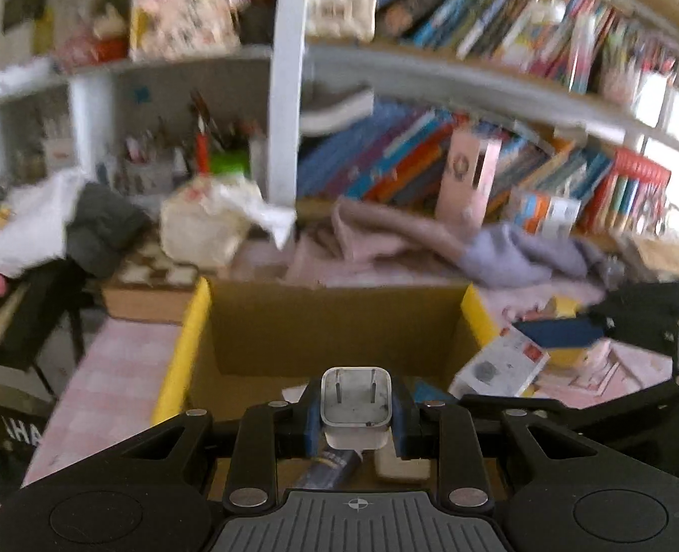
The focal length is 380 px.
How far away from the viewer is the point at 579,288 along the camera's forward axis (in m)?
0.570

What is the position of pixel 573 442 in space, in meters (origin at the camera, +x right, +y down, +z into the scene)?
(0.052, 0.037, 0.066)

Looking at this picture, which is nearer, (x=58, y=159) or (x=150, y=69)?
(x=58, y=159)

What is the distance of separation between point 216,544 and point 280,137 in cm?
53.7

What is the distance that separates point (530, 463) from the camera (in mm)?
62

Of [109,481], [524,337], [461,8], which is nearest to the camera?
[109,481]

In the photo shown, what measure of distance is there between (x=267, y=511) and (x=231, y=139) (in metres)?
0.716

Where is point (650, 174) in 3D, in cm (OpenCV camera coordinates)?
(71.5, -25.3, 62.8)

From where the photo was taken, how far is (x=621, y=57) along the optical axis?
17.58 inches

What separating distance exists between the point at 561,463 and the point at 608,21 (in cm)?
80.6

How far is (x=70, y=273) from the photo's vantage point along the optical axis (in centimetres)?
45.6

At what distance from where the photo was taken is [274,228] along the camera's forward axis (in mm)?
413

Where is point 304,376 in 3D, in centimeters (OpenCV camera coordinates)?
(-3.6, 10.0, 36.7)

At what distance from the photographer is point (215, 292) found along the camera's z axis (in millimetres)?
307

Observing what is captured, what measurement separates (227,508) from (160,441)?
33mm

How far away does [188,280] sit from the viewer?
417mm

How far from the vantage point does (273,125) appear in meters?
0.509

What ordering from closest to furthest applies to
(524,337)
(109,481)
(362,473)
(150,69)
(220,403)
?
(109,481) < (524,337) < (362,473) < (220,403) < (150,69)

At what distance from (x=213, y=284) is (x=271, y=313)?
2.20 inches

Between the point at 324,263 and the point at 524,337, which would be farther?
the point at 324,263

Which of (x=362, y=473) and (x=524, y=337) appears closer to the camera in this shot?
(x=524, y=337)

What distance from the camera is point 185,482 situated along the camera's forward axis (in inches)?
2.40

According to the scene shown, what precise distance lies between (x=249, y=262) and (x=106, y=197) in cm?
27.2
